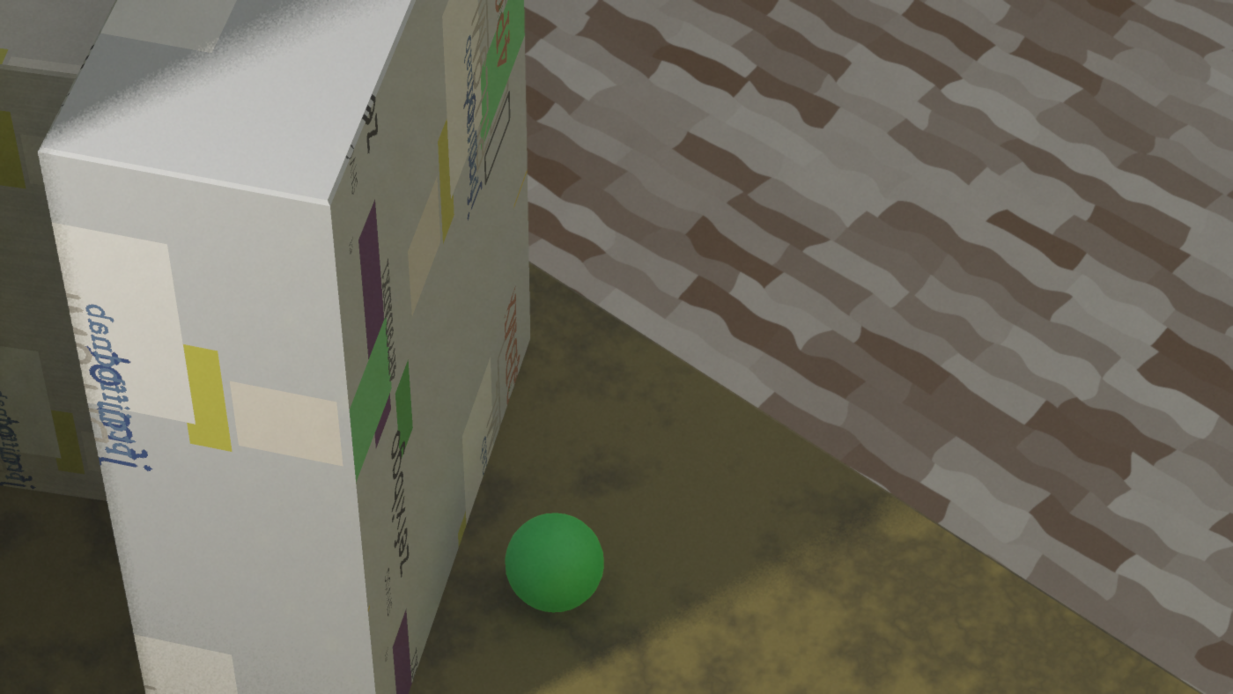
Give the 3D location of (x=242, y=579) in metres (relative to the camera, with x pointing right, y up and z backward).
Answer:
(-0.093, -0.058, -0.740)

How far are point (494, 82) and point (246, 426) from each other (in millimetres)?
129

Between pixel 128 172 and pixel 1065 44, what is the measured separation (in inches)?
67.91

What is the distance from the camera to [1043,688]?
0.813 m

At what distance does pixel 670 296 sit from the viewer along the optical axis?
2.114 metres

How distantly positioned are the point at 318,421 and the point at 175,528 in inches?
2.67

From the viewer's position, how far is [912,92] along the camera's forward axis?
88.58 inches

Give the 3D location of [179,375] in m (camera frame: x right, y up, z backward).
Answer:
(-0.101, -0.007, -0.683)

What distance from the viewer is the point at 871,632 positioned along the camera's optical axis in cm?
82.5

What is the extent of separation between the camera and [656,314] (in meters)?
2.103

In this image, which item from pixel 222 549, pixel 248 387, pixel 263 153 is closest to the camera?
pixel 263 153

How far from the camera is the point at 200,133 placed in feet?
2.091

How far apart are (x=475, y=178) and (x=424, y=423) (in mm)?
65

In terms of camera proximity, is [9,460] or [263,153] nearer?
[263,153]

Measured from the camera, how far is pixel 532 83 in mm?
2253

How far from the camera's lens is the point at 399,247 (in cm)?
69.6

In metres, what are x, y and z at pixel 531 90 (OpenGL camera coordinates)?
(-0.064, 0.195, -2.248)

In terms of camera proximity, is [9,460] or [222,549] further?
[9,460]

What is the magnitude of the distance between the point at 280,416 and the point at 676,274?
1.450m

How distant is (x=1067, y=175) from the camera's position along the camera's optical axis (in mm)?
2195

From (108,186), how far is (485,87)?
14.7 centimetres

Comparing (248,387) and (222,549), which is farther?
(222,549)

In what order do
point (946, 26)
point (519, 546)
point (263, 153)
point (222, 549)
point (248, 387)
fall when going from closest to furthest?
point (263, 153) → point (248, 387) → point (222, 549) → point (519, 546) → point (946, 26)
